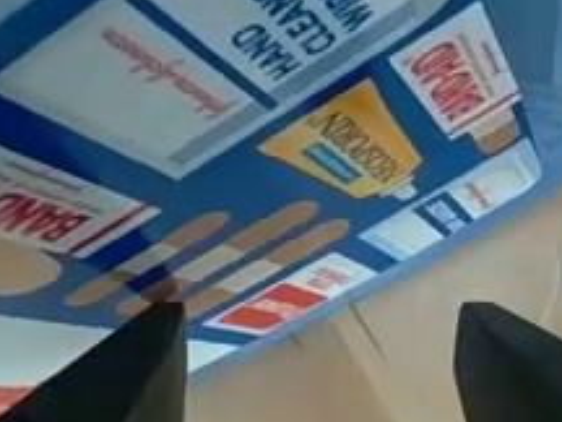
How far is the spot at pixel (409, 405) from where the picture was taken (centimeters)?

~14.7 cm

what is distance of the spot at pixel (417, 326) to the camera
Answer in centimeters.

~14.8 cm

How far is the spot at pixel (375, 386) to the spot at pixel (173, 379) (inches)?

~2.6 in

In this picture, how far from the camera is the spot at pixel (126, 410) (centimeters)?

~7.5 cm

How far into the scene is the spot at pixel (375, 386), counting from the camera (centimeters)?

~15.0 cm

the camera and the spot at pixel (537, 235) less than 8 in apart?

Yes

